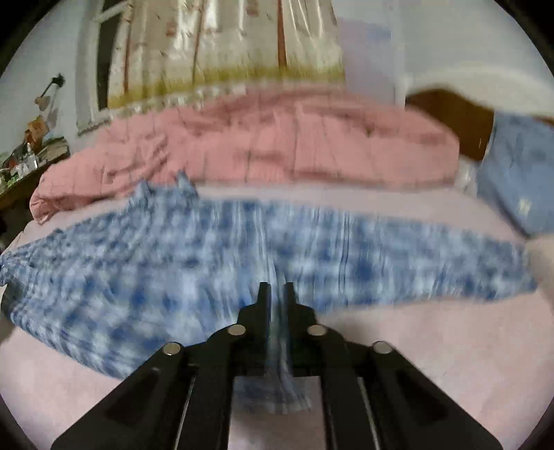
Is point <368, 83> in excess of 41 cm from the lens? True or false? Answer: true
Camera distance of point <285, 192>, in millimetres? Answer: about 464 mm
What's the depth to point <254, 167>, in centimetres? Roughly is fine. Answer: about 50 cm
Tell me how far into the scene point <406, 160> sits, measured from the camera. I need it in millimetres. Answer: about 490 mm
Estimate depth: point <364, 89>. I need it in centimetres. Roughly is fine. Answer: about 98 cm
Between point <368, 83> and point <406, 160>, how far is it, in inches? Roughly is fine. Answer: about 34 in
